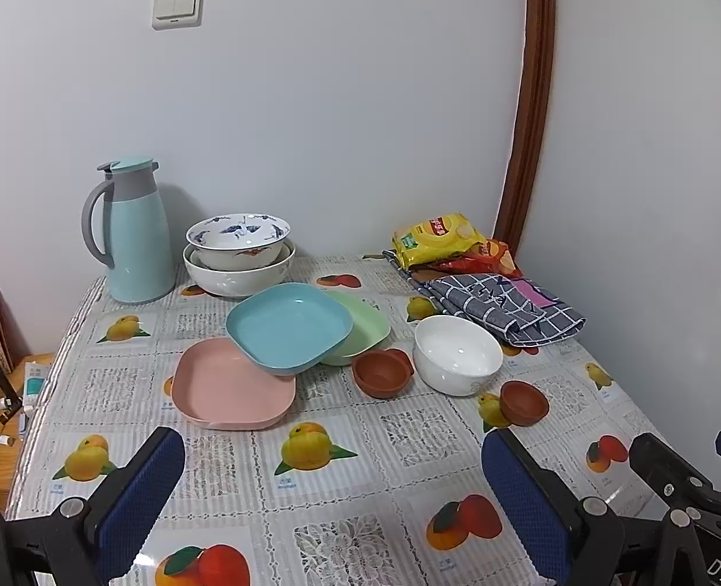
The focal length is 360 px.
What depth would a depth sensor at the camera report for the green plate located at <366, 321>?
I'd estimate 54.4 cm.
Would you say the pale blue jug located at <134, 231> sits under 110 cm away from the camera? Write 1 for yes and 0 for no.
1
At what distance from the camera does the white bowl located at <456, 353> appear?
The depth is 48.3 cm.
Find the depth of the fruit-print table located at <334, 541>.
The depth is 25.2 cm.
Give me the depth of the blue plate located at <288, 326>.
The blue plate located at <288, 326> sits about 45.0 cm away.
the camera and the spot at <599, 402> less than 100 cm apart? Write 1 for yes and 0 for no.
1
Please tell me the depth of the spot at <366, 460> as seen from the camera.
Maybe 33.6 cm.
